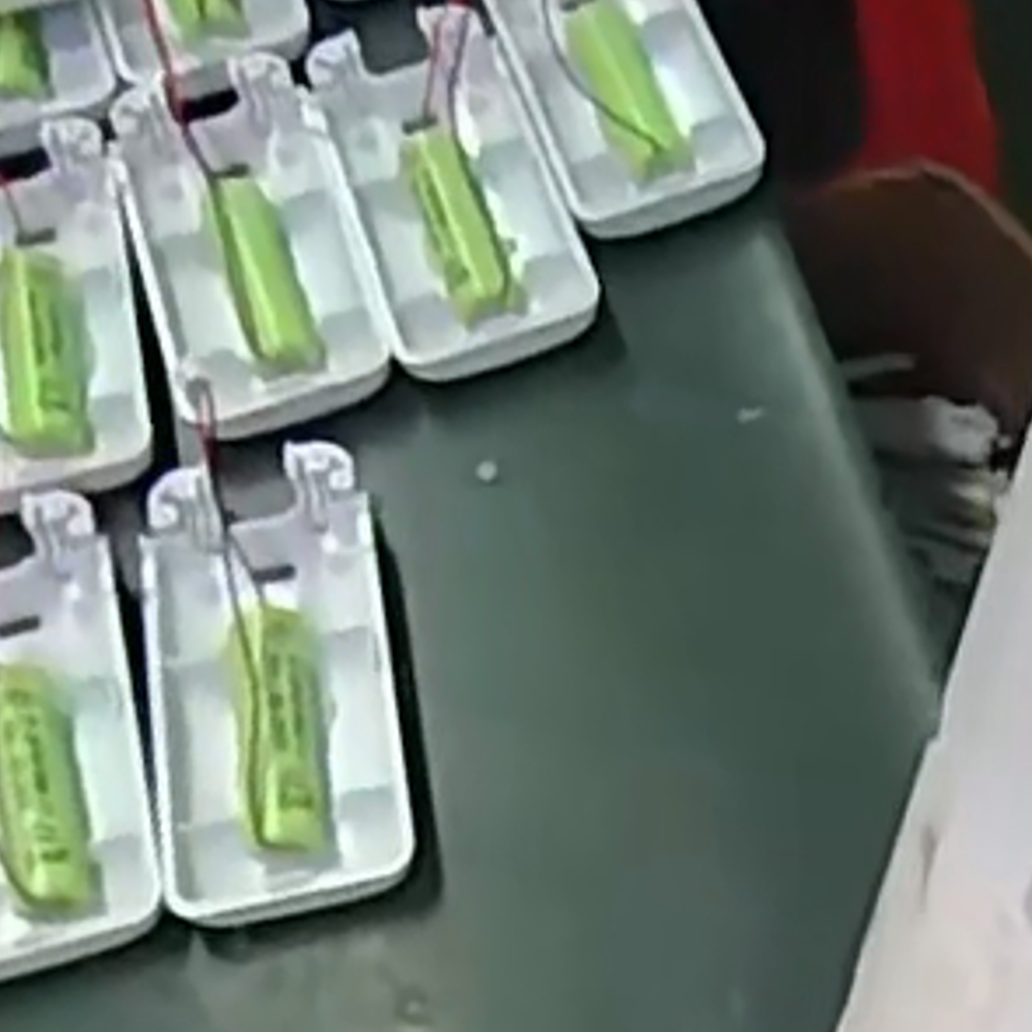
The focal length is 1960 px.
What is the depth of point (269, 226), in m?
0.426
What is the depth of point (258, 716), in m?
0.369
